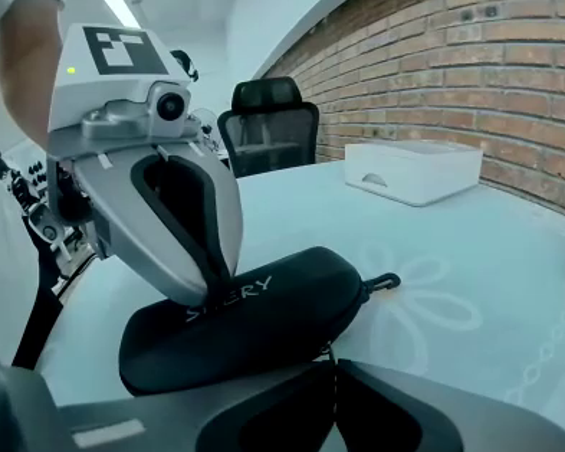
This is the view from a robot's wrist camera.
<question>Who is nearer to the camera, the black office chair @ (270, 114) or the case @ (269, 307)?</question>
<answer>Of the black office chair @ (270, 114) and the case @ (269, 307), the one in front from the camera's view is the case.</answer>
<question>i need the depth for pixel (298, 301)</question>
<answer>The depth of pixel (298, 301) is 107 mm.</answer>
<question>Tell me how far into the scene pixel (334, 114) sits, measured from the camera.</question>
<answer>Relative to the camera, pixel (334, 114) sits at a depth of 1068 mm.</answer>
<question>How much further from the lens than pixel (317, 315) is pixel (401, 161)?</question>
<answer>Subtracting the depth of pixel (317, 315) from that of pixel (401, 161) gives 196 mm.</answer>
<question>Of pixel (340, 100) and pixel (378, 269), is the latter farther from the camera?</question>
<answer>No.</answer>
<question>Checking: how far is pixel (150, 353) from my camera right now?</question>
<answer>Relative to the camera, pixel (150, 353) sits at a depth of 91 mm.</answer>
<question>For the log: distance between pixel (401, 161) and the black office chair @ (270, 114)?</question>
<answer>The vector from pixel (401, 161) to the black office chair @ (270, 114) has a length of 992 mm.</answer>
